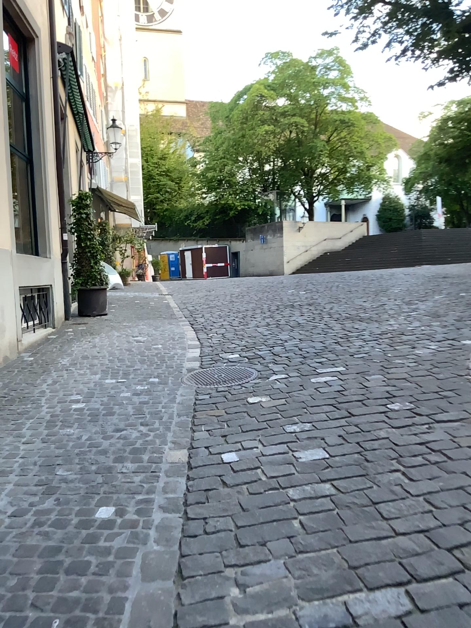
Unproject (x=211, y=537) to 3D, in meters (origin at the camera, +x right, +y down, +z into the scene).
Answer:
(-0.10, 0.98, 2.22)

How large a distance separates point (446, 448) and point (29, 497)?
2.27 m

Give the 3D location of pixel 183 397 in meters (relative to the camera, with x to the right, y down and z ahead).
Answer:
(-0.41, 0.73, 4.21)

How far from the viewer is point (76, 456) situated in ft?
10.1

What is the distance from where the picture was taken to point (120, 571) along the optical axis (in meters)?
2.00

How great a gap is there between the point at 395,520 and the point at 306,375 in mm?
2430

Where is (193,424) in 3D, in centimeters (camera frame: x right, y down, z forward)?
(-28, 81, 360)

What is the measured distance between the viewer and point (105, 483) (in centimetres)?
272

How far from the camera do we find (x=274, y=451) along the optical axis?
3076 mm

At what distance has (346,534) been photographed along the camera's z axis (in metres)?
2.19

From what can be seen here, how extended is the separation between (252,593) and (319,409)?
2.00 m

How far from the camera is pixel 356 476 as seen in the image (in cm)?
270

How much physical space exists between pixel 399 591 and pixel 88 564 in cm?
117

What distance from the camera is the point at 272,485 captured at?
8.71 ft

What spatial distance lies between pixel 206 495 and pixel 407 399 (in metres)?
1.91

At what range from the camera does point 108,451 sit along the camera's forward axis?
3139 millimetres

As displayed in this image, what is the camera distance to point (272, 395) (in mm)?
4176
